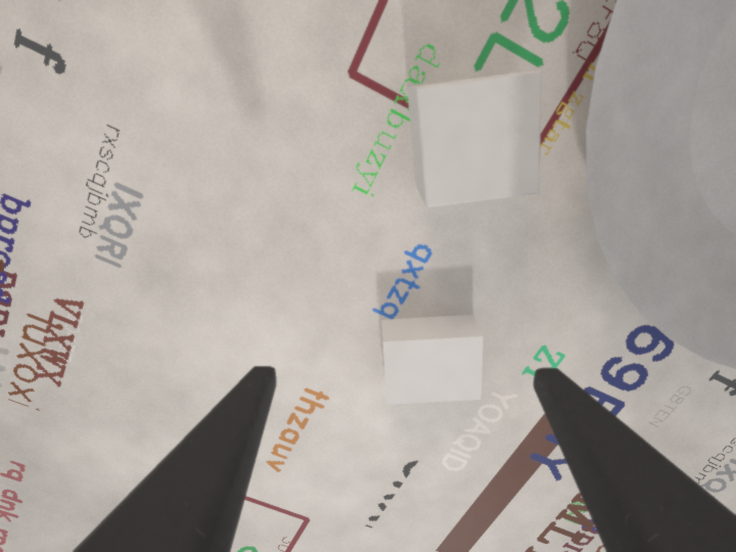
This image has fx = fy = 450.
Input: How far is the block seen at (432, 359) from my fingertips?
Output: ~52 millimeters.
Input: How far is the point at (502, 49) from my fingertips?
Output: ~123 millimeters.
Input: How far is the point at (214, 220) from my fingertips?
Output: ~105 millimeters.
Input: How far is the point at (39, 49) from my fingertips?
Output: ~177 millimeters.
